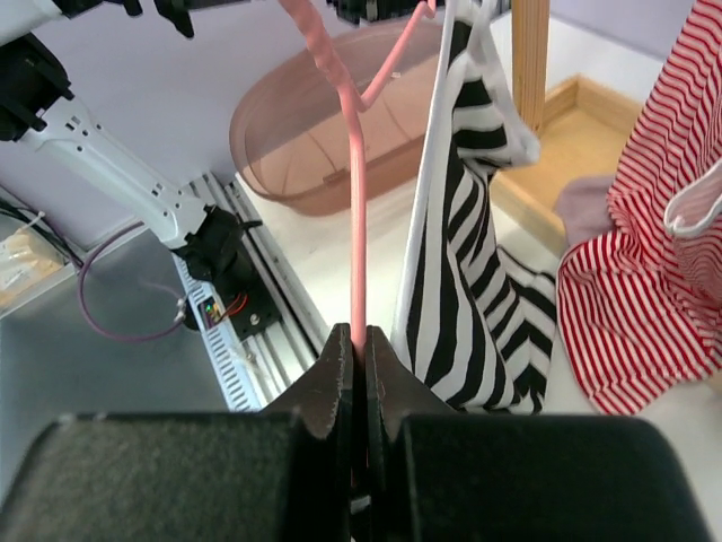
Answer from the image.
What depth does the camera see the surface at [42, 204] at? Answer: About 29.7 inches.
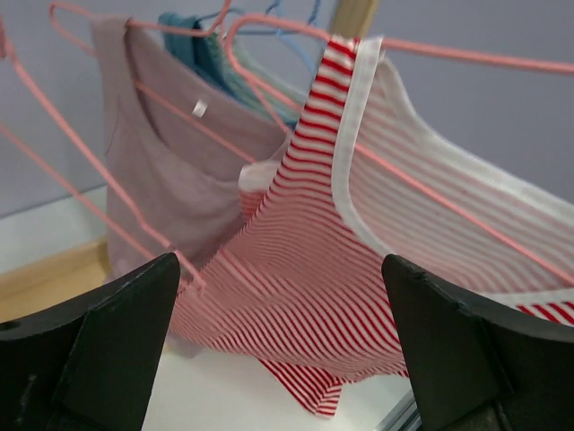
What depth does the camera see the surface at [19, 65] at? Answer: About 20.0 inches.
